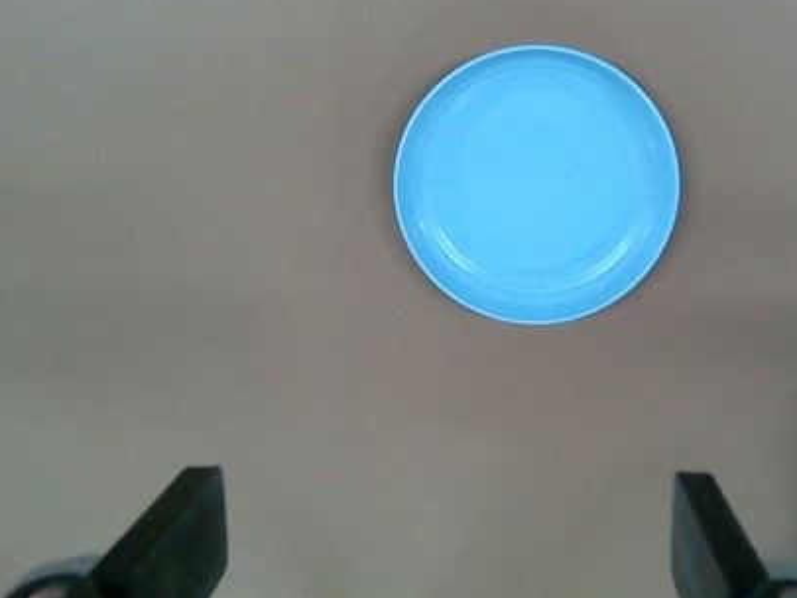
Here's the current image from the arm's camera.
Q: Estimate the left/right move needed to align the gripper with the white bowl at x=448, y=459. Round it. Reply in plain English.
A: The camera can't see the white bowl from here.
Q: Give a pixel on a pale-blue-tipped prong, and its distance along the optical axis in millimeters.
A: I can't see the pale-blue-tipped prong here.
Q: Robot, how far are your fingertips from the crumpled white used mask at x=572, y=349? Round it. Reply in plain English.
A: I can't tell, because I don't see any crumpled white used mask.
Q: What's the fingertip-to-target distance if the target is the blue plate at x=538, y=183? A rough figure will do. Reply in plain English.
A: From the end effector fingertips to the blue plate at x=538, y=183 it is 390 mm.
